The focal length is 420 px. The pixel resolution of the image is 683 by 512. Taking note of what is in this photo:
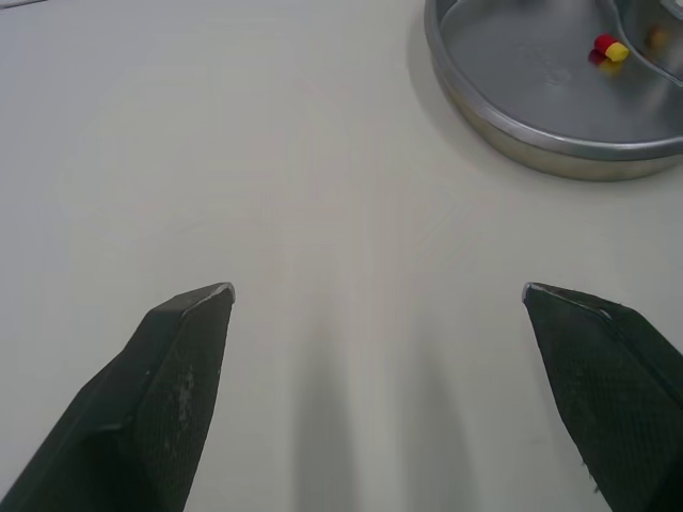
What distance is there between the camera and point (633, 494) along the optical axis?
0.208ft

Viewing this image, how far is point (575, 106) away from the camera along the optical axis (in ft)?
0.634

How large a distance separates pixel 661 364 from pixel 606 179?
13.2 centimetres

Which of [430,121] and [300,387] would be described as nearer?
[300,387]

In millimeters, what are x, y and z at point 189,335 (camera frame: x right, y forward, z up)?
(-27, 74, -14)

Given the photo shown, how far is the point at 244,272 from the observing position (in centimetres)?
16.9

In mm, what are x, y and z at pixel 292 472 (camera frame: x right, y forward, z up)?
(-16, 130, -68)

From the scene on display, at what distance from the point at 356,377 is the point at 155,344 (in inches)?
3.50

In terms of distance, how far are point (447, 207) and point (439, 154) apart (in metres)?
0.030

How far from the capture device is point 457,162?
18.6 centimetres

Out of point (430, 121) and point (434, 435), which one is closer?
point (434, 435)

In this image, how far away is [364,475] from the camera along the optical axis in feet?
0.423

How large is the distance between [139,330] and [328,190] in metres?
0.126

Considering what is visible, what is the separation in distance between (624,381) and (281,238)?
0.133 m

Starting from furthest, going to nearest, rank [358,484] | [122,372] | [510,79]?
[510,79] → [358,484] → [122,372]

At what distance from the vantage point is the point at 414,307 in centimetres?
15.4

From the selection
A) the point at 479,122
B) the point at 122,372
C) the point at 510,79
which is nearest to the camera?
the point at 122,372

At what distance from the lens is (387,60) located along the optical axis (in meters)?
0.229

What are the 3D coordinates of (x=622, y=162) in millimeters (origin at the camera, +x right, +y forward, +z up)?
(105, 159, 35)

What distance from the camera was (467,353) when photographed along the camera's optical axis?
142 mm

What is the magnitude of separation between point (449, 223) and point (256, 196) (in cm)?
8.4

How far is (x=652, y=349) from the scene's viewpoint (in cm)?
6.5

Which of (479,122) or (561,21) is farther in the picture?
(561,21)
